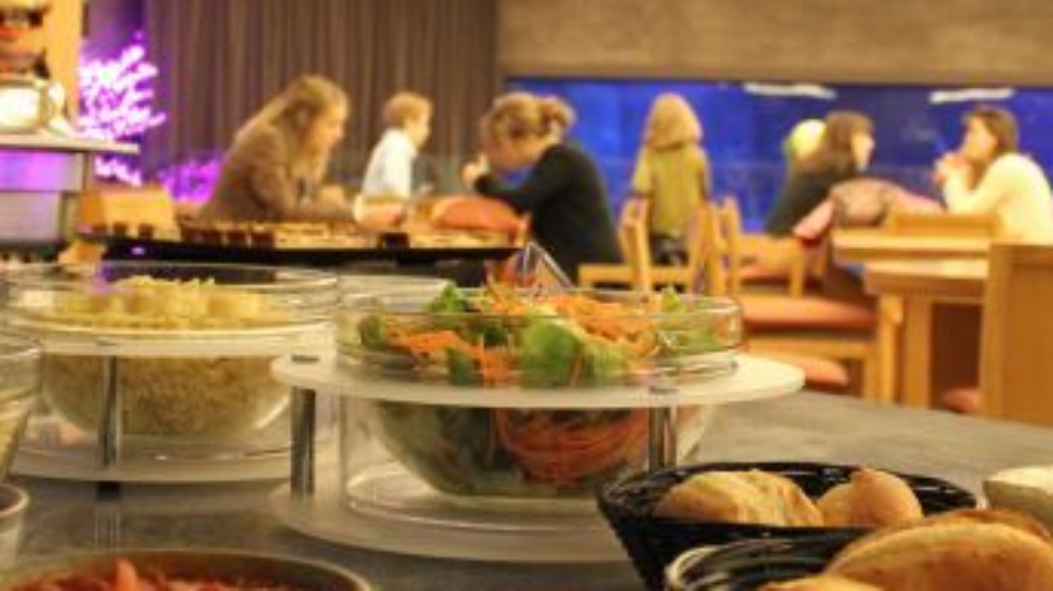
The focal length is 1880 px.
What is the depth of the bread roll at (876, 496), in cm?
101.8
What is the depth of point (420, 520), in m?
1.237
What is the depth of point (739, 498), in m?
1.015
